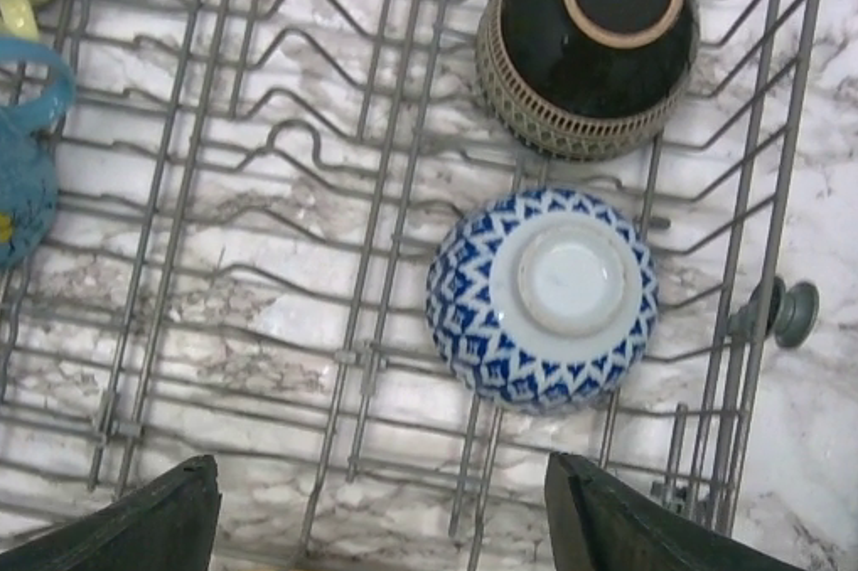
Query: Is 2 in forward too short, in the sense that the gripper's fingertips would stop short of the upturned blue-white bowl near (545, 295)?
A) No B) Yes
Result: B)
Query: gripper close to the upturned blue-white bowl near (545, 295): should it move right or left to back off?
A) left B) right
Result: A)
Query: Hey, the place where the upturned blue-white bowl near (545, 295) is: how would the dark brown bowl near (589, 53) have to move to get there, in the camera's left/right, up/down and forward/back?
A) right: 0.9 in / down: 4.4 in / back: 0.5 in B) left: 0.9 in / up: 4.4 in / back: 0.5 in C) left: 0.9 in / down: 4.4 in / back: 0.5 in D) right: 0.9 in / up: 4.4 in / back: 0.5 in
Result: C)
